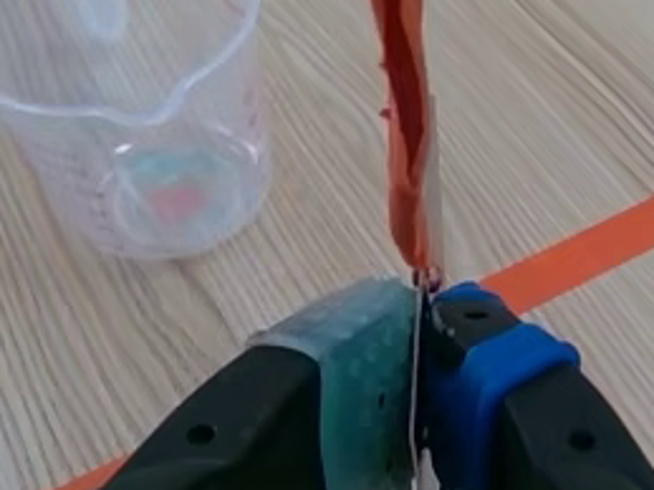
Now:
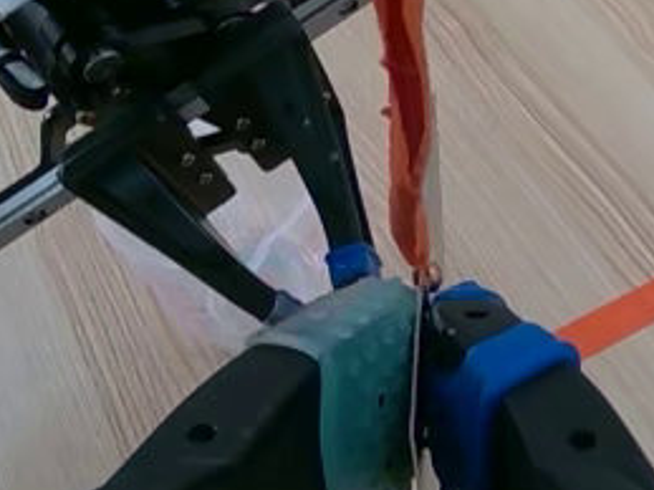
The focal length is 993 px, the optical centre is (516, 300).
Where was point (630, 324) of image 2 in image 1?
[650, 236]
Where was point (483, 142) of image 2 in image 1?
[464, 34]
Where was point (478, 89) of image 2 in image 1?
out of view
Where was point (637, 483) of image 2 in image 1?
on the gripper
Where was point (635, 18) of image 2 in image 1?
out of view
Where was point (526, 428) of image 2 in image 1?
on the gripper
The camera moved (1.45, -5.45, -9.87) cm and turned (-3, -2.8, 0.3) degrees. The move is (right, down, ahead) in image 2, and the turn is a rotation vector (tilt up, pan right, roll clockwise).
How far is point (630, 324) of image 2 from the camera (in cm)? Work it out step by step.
Match in image 1: (650, 236)
Lens distortion: small
Without the rotation = (650, 236) rotated by (3, 2.8, -0.3) degrees = (700, 182)
Disparity in y = 182 - 324 = -142 px
Pixels from centre = 182 - 300 = -118 px
Depth = (focal length · move down - pixels from centre · move ahead) / disparity = (993 · (-5.45) - (-118) · (-9.87)) / (-142) = (-5411.85 - 1164.66) / (-142) = -6576.51 / (-142) = 46.3 cm
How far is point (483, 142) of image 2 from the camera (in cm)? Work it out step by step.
Match in image 1: (464, 34)
Lens distortion: small
Without the rotation = (464, 34) rotated by (3, 2.8, -0.3) degrees = (511, -22)
Disparity in y = -22 - 142 = -164 px
Pixels from centre = -22 - 300 = -322 px
Depth = (focal length · move down - pixels from centre · move ahead) / disparity = (993 · (-5.45) - (-322) · (-9.87)) / (-164) = (-5411.85 - 3178.14) / (-164) = -8589.99 / (-164) = 52.4 cm
